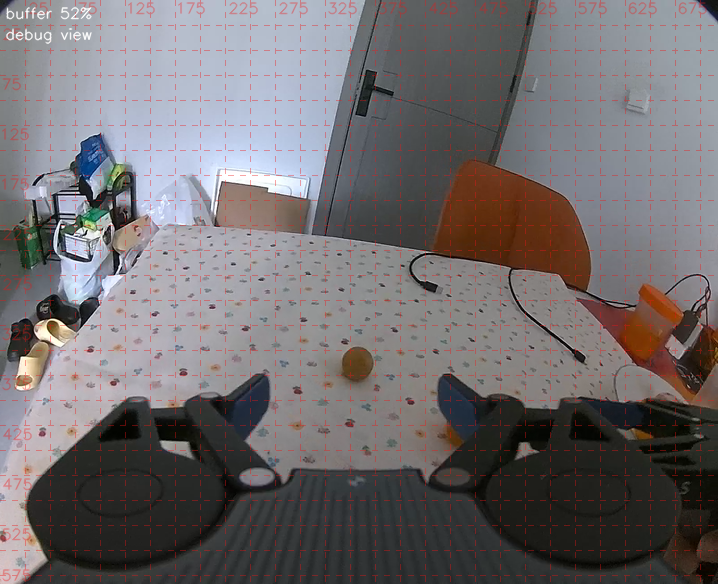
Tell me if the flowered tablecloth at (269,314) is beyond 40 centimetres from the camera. no
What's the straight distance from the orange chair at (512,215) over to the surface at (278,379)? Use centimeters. 69.0 centimetres
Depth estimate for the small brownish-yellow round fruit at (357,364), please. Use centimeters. 25.2 centimetres
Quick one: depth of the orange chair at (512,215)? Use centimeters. 71.6 centimetres
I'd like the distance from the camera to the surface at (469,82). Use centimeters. 132.8 centimetres
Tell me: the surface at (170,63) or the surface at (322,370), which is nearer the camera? the surface at (322,370)
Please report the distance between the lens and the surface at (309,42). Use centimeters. 116.0 centimetres
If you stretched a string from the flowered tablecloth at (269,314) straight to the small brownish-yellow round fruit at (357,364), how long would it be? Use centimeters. 10.1 centimetres
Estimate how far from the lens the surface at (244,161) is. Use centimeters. 142.8 centimetres
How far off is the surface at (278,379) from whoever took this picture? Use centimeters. 24.0 centimetres
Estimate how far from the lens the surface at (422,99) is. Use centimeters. 136.1 centimetres
